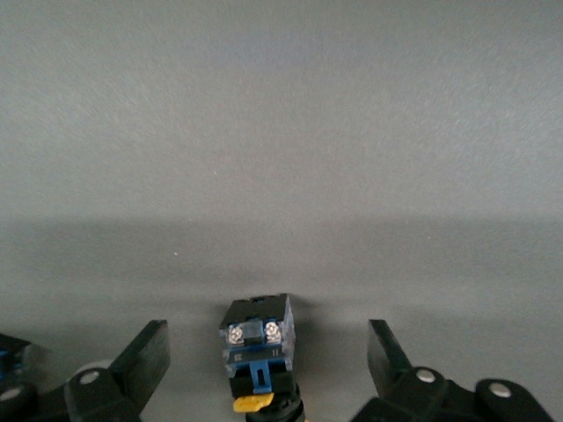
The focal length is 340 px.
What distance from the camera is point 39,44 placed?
6.71 inches

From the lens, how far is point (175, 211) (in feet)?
0.587

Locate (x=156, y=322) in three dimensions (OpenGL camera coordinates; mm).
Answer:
(-55, -47, -146)

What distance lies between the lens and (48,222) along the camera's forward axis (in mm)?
181

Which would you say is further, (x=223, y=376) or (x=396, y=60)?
(x=223, y=376)

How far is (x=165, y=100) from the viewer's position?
172 mm

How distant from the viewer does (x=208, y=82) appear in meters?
0.171

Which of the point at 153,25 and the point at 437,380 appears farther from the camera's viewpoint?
the point at 153,25

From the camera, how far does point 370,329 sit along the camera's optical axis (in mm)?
141

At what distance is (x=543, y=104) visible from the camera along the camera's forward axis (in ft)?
0.552

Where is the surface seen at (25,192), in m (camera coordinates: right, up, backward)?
(-0.137, 0.011, -0.179)

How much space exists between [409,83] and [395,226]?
0.072 m

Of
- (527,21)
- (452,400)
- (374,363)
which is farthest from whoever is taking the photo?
(527,21)

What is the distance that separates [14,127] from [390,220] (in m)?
0.201

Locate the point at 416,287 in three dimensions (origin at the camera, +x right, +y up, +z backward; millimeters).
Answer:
(71, -40, -181)

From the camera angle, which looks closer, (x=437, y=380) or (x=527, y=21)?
(x=437, y=380)

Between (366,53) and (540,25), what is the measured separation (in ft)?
0.277

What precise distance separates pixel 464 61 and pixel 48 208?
0.747 ft

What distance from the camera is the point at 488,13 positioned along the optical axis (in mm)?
164

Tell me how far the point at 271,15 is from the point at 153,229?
124 millimetres

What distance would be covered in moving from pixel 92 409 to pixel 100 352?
0.394ft

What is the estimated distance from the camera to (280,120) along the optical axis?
0.565ft

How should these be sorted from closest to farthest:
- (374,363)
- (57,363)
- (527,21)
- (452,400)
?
(452,400), (374,363), (527,21), (57,363)
